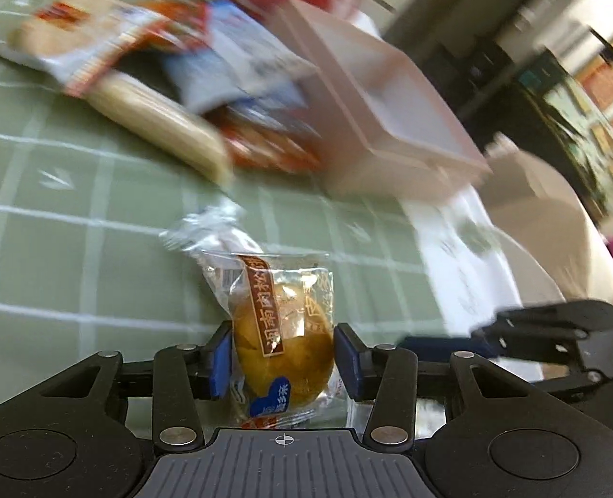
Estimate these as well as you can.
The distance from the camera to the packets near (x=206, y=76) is 194 mm.
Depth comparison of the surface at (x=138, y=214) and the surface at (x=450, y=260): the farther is the surface at (x=450, y=260).
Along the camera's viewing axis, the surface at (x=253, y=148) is 211 mm out.
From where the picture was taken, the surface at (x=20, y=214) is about 127 mm away.
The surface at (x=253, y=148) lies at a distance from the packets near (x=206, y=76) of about 54 mm.
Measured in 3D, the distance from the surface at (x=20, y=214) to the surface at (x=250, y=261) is 113 mm.
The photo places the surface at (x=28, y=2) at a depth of 182 mm.
